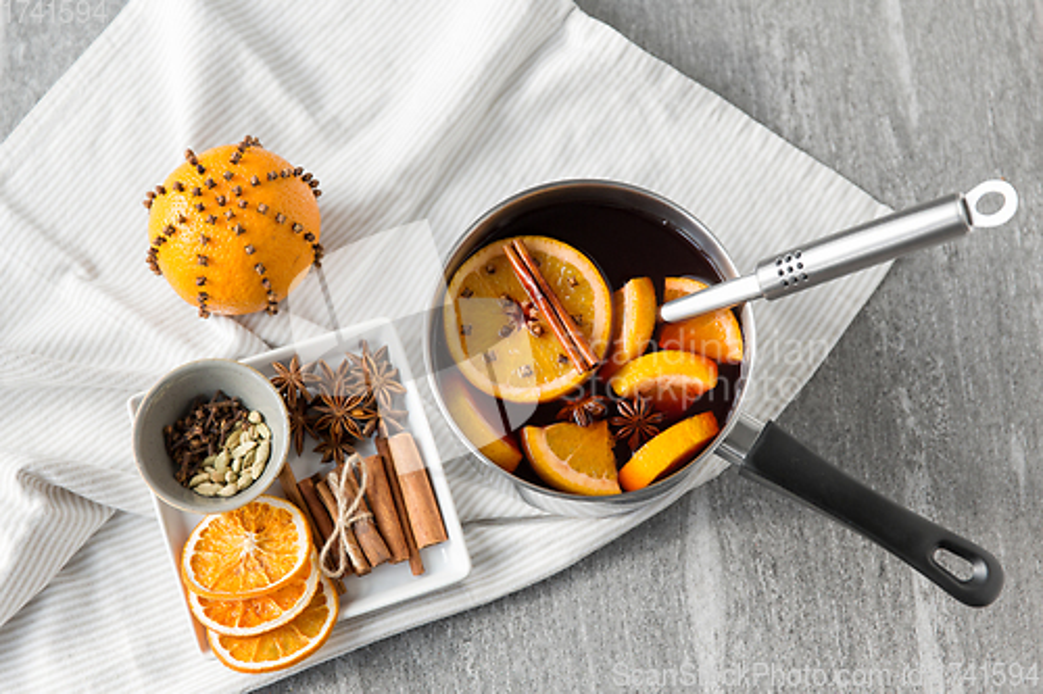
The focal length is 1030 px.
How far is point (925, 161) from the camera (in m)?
0.603
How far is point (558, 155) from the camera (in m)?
0.580
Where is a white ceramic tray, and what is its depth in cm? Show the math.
Location: (307, 465)
Opposite edges: (299, 344), (395, 603)
Size in pixels = sqrt((395 - 299)^2 + (603 - 344)^2) = 276 px
Real size ≈ 14.2 cm
Depth = focal length * real size / size in pixels = 1030 * 14.2 / 276 = 53.0 cm
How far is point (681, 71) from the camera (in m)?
0.611
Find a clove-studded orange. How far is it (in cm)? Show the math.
Location: (234, 228)
Opposite edges: (151, 267), (320, 190)
Size in pixels = sqrt((320 - 151)^2 + (267 - 190)^2) = 186 px
Real size ≈ 9.2 cm
Depth = focal length * real size / size in pixels = 1030 * 9.2 / 186 = 50.9 cm
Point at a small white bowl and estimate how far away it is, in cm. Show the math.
Location: (178, 407)
Opposite edges: (142, 476), (268, 380)
Size in pixels = sqrt((268 - 142)^2 + (476 - 380)^2) = 158 px
Real size ≈ 7.8 cm
Depth = focal length * real size / size in pixels = 1030 * 7.8 / 158 = 50.8 cm
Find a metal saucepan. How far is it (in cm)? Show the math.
Location: (739, 428)
Opposite edges: (484, 215), (1002, 574)
Size in pixels = sqrt((1002 - 484)^2 + (574 - 215)^2) = 630 px
Real size ≈ 28.0 cm
Depth = focal length * real size / size in pixels = 1030 * 28.0 / 630 = 45.8 cm
